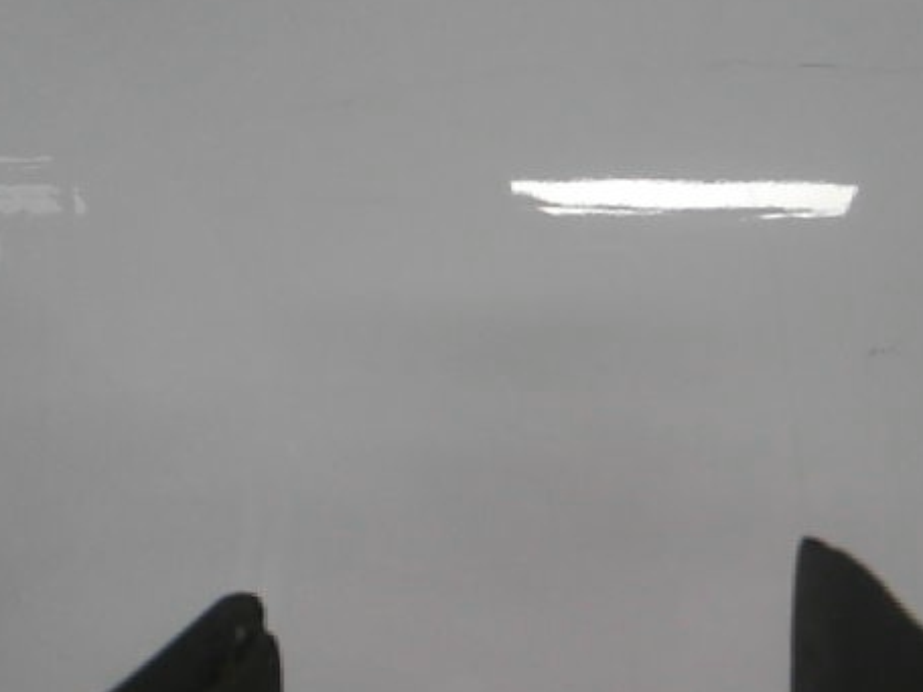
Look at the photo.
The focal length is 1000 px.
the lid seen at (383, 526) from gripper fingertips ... No lid visible
pixel of the bare whiteboard ... (528, 388)
